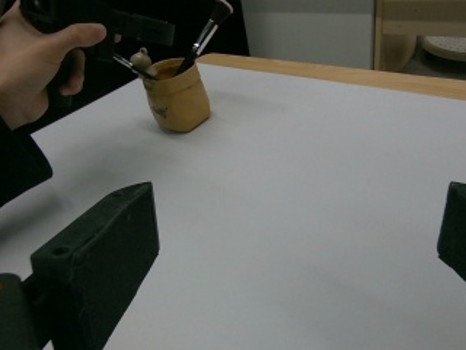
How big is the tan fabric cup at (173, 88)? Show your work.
Physical size ≈ 10.3 cm
Edge pixels: (164, 60), (188, 130)
Apparent size = √((188 - 164)² + (130 - 60)²) = 74 px
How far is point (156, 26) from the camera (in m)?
0.34
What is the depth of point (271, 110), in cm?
43.7
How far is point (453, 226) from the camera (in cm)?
9.1
